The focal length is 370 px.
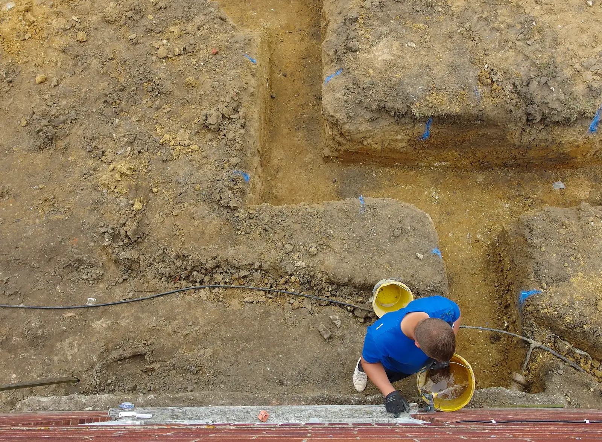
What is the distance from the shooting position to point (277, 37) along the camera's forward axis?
6.40 metres

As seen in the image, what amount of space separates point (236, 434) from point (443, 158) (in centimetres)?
436

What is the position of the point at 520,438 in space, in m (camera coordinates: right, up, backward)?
(1.27, -1.26, -2.14)

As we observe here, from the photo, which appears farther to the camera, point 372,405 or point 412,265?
point 412,265

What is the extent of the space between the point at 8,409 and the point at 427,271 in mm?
4295

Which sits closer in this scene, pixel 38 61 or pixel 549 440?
pixel 549 440

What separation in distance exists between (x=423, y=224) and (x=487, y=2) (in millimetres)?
3284

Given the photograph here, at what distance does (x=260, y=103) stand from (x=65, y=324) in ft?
11.8

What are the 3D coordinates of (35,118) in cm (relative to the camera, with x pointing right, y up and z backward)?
(-335, 130, -468)

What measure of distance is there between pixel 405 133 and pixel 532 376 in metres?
3.11

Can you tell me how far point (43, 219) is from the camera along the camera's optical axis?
426 cm

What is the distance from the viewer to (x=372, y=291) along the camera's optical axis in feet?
12.9

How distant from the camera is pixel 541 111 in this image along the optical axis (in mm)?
4559

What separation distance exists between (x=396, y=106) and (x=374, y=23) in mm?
1316

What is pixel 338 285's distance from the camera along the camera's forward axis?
404 centimetres

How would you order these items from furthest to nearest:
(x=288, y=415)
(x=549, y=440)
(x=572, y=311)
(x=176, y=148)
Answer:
1. (x=176, y=148)
2. (x=572, y=311)
3. (x=288, y=415)
4. (x=549, y=440)

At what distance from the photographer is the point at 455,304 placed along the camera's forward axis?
304 cm

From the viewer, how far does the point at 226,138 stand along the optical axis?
181 inches

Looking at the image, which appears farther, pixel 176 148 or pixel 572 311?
pixel 176 148

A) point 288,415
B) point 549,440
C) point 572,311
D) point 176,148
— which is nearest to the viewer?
point 549,440

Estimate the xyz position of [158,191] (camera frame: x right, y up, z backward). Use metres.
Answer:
(-1.68, 0.34, -4.37)

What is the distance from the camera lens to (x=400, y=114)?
15.4ft

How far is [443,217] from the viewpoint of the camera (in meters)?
5.07
